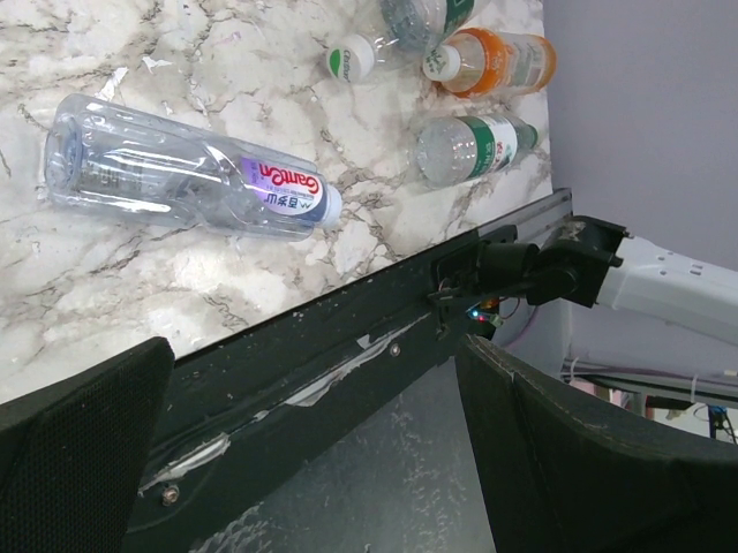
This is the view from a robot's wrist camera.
The depth of the surface at 321,433 is 0.406 metres.
The surface at 471,262 has a depth from the camera of 0.573 metres.
The estimated depth of the surface at 296,62 from the camera is 0.369 metres.
The range from the camera to the surface at 317,220 is 0.328 metres.
In this image, the depth of the surface at 376,186 is roughly 0.450 metres.
